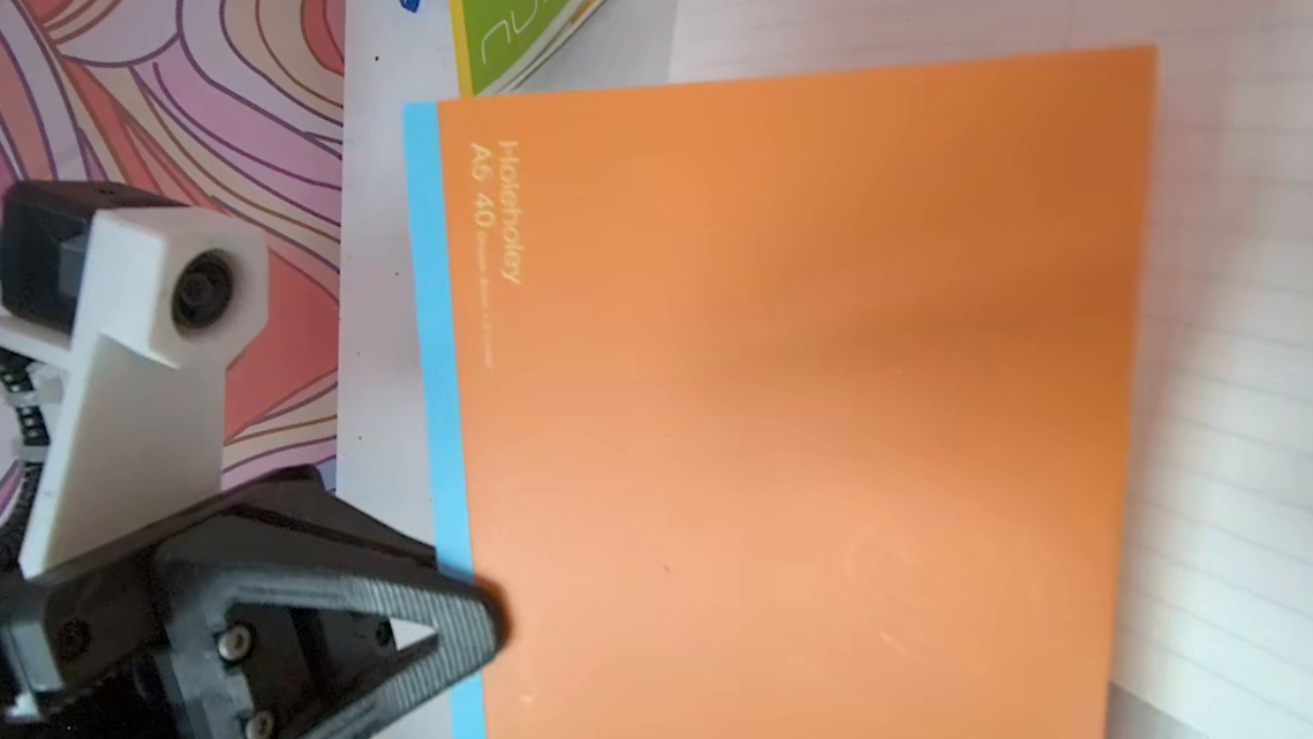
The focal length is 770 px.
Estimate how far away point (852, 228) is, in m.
0.154
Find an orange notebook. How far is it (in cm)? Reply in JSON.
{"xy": [780, 304], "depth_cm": 16.2}
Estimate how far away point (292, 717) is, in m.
0.200
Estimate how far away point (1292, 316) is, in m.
0.133
